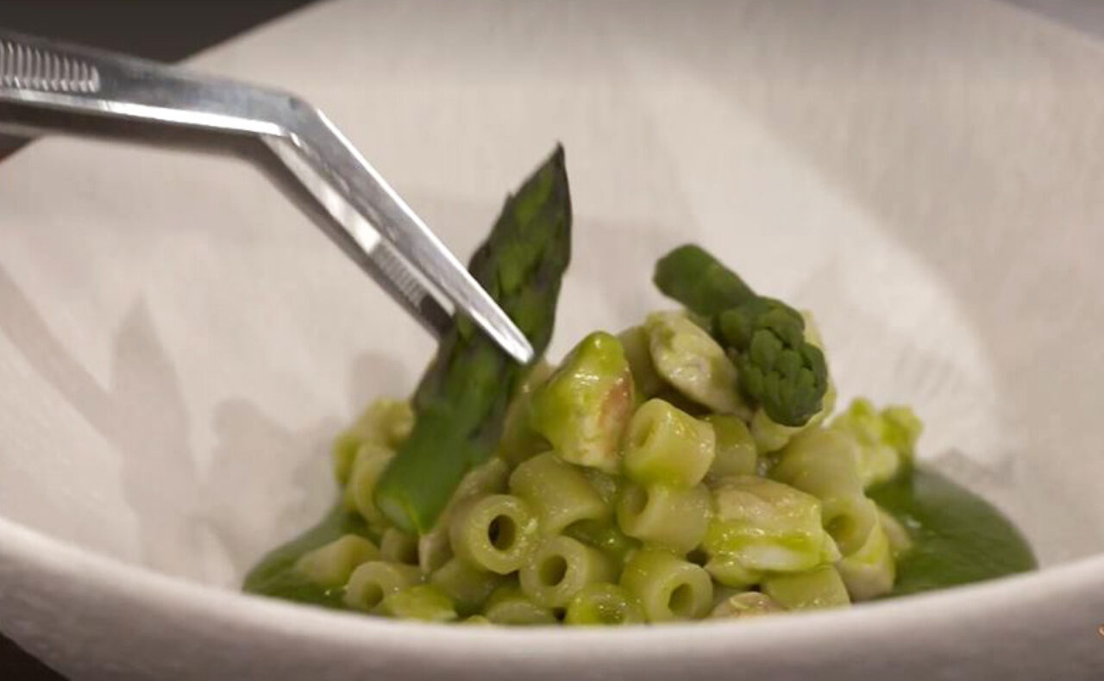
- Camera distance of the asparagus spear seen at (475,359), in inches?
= 10.9
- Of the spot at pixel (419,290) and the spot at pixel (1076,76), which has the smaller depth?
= spot at pixel (419,290)
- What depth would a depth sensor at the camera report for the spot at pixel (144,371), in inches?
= 12.6
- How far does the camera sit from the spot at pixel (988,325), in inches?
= 13.4
